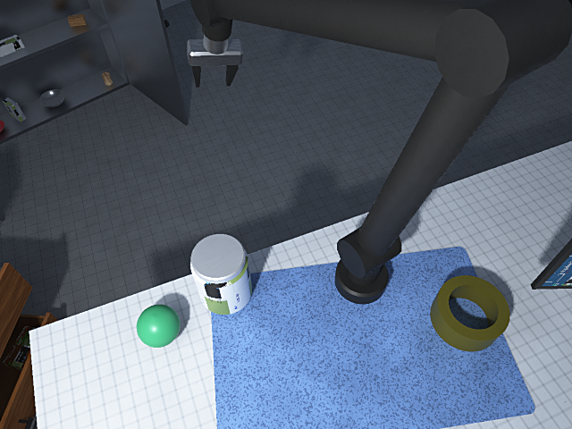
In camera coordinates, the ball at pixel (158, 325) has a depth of 69 cm.
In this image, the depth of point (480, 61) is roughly 34 cm.
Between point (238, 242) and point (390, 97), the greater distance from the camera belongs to point (390, 97).
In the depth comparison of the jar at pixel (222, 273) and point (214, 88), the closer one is the jar at pixel (222, 273).
